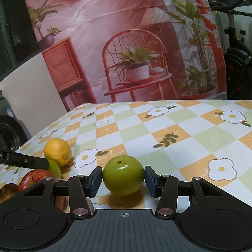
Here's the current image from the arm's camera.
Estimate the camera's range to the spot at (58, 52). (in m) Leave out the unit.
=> 0.747
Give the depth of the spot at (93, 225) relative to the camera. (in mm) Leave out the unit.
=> 46
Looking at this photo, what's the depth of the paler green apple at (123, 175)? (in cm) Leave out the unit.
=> 12.8
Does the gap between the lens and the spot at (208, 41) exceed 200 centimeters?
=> No
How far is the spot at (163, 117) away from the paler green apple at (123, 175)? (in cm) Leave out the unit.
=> 22.0
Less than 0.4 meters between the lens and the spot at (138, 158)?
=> Yes
